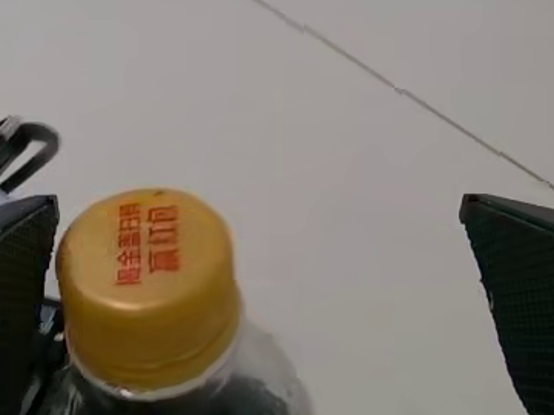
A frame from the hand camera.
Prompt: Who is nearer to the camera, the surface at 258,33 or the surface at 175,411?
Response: surface at 175,411

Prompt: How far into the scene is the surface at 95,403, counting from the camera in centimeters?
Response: 10.6

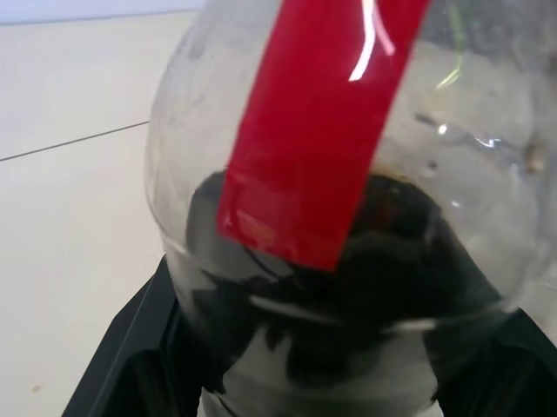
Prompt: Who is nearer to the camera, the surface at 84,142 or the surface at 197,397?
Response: surface at 197,397

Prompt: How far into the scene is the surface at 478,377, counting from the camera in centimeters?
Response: 6.8

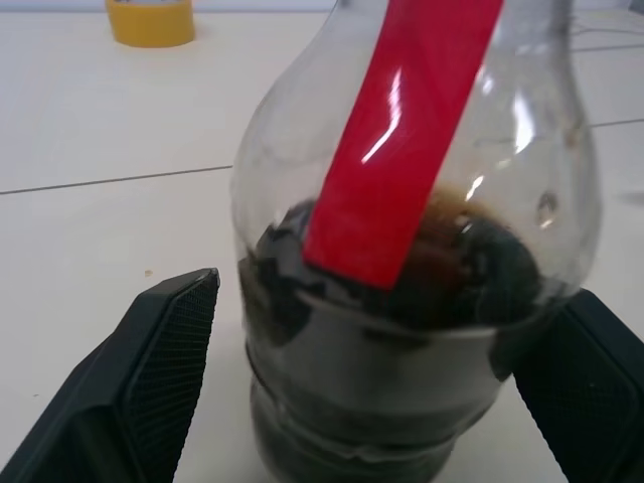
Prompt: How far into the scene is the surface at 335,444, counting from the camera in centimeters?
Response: 7.6

